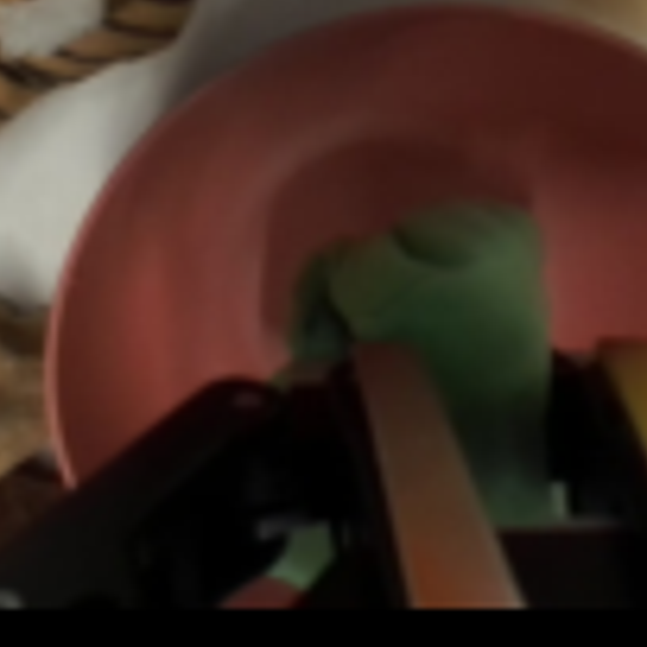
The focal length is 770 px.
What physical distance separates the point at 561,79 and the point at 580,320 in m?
0.082

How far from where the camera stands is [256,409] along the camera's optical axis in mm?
110

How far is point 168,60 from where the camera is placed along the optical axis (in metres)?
0.206

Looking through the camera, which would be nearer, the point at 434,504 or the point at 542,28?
the point at 434,504

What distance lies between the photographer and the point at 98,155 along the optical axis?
8.47 inches

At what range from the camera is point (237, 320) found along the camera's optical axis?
22.8cm

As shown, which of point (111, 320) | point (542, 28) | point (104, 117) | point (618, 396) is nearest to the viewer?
point (618, 396)

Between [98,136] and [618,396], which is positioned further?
[98,136]

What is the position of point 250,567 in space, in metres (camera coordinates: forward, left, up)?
(0.115, 0.011, -0.035)

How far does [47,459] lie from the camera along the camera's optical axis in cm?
23.5

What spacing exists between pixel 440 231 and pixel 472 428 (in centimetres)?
3.4

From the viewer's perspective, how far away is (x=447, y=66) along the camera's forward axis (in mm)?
177

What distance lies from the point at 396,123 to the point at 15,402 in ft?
0.409

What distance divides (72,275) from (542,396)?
0.098 meters

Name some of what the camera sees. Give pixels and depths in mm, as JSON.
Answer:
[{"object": "green triangle", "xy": [453, 301], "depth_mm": 129}, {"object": "pink bowl", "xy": [193, 263], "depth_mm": 210}]

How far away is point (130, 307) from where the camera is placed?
0.195 m

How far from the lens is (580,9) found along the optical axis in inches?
8.18

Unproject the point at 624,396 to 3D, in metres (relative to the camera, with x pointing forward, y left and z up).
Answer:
(0.105, -0.039, -0.009)
